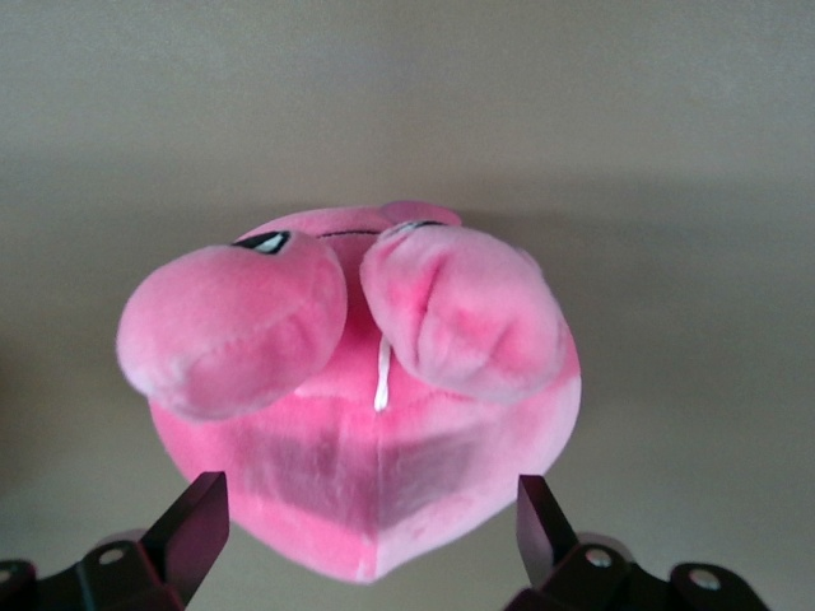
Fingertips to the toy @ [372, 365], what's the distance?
around 5.2 cm

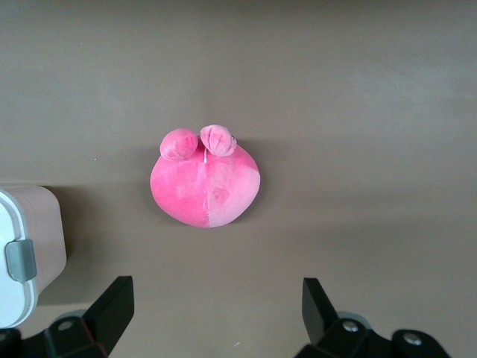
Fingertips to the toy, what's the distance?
around 28.9 cm

